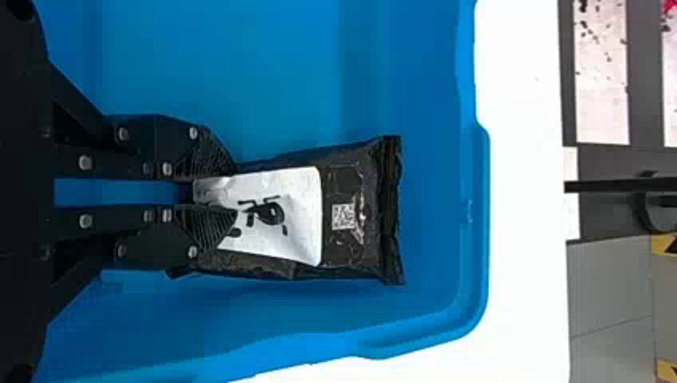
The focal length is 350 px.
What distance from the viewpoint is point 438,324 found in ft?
0.61

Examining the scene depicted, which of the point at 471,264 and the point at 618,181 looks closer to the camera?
the point at 471,264

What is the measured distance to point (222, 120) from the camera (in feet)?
0.69

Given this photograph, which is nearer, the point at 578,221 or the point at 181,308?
the point at 181,308

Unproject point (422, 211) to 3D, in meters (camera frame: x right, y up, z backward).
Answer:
(0.052, -0.014, -0.227)

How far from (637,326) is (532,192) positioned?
79.22 inches

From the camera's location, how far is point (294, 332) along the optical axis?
14.9cm

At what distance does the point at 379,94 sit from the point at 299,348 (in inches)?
6.99

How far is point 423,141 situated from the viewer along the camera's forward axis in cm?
22.6

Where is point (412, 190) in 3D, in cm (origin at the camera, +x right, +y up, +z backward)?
(4.7, 0.0, -23.4)

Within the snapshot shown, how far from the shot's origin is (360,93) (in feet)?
0.82

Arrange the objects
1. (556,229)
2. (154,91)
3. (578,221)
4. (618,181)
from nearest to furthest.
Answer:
(154,91), (556,229), (618,181), (578,221)

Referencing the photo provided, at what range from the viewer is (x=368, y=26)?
248mm

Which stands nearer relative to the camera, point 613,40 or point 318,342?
point 318,342

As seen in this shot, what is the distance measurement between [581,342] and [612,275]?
1.186ft

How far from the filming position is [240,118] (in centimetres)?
21.6

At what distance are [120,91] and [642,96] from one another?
2.32m

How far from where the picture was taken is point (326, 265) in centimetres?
19.1

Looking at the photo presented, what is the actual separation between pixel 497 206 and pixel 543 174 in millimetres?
68

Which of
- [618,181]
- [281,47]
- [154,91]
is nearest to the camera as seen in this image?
[154,91]

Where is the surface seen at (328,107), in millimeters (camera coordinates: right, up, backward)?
(-11, 57, -241)

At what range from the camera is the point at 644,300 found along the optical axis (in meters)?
1.74

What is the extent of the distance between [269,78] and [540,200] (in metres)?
0.27
